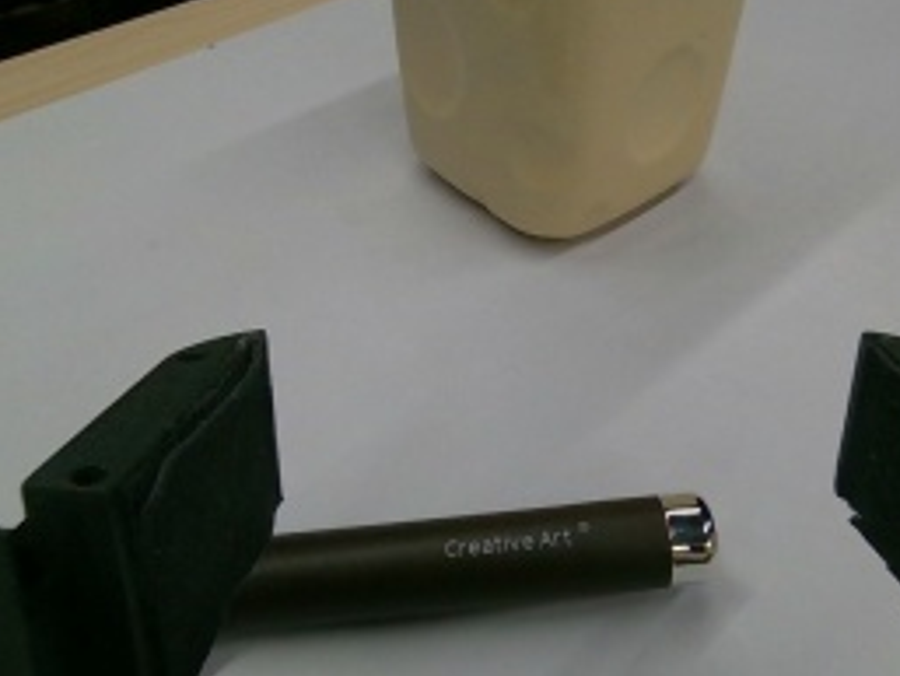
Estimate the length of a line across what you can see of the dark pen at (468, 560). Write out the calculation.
Actual span ≈ 1.9 cm
Edges: (463, 514), (474, 612)
Span in pixels = √((474 − 463)² + (612 − 514)²) = 99 px
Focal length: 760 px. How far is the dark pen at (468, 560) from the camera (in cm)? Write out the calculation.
Distance from the camera = focal length × actual span / span in pixels = 760 × 1.9 / 99 = 14.6 cm
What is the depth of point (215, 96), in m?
0.299
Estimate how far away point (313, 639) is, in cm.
15.6
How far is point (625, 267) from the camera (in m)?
0.232
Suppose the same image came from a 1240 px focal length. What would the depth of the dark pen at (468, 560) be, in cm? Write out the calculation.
Distance from the camera = focal length × actual span / span in pixels = 1240 × 1.9 / 99 = 23.8 cm
